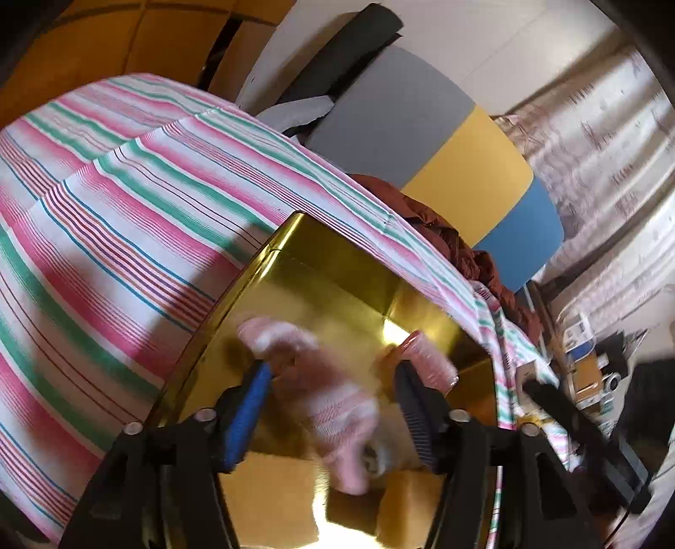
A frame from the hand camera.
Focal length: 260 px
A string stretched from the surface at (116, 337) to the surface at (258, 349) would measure 9.4 centimetres.
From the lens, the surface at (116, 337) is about 11.7 centimetres away.
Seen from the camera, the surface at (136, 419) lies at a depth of 10.4 centimetres.
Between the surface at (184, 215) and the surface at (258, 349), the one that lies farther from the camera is the surface at (184, 215).
